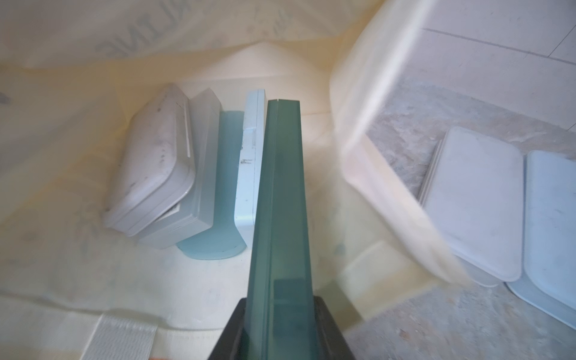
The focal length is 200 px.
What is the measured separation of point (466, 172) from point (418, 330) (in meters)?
0.188

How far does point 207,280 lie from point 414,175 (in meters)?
0.282

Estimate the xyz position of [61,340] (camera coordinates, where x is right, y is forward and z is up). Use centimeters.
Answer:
(-19.1, 17.5, -12.3)

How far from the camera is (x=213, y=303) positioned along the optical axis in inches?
7.51

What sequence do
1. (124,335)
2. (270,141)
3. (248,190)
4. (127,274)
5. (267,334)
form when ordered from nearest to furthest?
(267,334)
(270,141)
(248,190)
(124,335)
(127,274)

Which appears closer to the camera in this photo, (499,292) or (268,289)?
(268,289)

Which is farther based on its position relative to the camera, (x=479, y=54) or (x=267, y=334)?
(x=479, y=54)

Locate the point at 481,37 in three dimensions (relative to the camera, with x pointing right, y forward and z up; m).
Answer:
(0.344, 0.345, 0.241)

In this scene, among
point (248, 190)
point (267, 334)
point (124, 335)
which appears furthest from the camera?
point (124, 335)

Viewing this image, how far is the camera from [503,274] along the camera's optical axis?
0.182m

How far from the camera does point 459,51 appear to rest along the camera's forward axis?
1.216ft

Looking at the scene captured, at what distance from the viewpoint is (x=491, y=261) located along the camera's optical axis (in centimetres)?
18.8

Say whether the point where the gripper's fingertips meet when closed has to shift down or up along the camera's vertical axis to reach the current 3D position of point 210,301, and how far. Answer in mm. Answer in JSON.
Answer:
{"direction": "down", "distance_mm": 49}

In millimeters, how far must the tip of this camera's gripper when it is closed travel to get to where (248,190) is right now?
78

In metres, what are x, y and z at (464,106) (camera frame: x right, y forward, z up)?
(0.338, 0.369, 0.140)

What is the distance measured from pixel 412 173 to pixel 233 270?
0.843 feet

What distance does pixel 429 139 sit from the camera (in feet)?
1.041

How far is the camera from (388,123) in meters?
0.341

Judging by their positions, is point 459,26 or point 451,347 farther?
point 459,26

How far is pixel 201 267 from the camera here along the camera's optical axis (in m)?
0.209

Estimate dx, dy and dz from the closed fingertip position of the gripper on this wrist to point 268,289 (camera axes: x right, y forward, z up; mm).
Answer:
(-5, -16, 14)

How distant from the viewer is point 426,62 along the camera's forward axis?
406 millimetres

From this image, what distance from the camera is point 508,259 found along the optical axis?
0.620 ft

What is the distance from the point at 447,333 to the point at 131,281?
29.8 cm

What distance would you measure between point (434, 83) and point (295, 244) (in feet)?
1.655

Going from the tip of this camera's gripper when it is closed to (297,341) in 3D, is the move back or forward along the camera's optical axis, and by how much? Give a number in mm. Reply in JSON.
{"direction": "back", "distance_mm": 26}

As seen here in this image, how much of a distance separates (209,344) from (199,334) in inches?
0.49
